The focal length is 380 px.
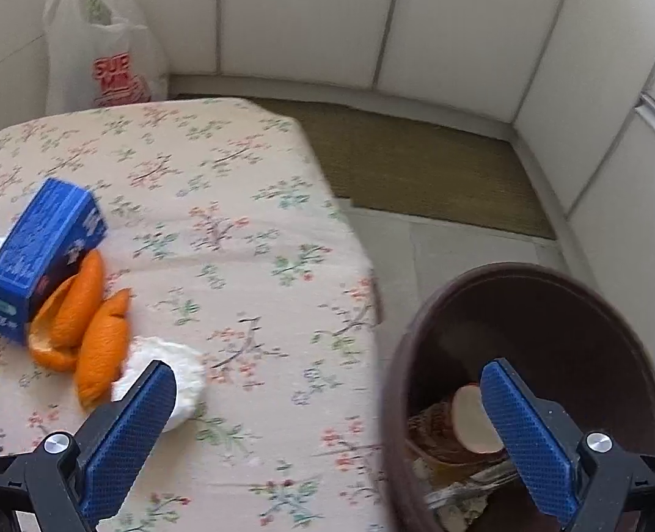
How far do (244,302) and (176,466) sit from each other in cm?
12.6

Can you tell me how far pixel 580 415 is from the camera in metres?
0.303

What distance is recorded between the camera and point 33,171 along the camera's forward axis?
0.327 metres

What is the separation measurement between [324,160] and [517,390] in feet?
2.529

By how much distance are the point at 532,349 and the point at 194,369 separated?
31.5 centimetres

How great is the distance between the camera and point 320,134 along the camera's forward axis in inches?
34.34

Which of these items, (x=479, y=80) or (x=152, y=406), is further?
(x=479, y=80)

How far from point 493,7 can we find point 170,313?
91.6cm

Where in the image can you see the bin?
(606, 326)

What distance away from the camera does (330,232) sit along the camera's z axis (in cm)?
32.5

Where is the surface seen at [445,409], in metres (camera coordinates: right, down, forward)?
(0.131, 0.161, 0.387)

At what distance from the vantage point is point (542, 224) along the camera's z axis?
0.790m

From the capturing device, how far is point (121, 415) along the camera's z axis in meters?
0.078

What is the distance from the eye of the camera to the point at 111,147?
0.362m

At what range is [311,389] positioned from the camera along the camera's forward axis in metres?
0.234

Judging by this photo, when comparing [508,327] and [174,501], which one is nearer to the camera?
[174,501]

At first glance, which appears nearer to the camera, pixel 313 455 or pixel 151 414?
pixel 151 414

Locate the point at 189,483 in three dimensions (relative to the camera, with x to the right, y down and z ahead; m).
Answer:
(-0.081, 0.128, 0.184)

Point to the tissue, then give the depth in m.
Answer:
(184, 363), 0.214 m
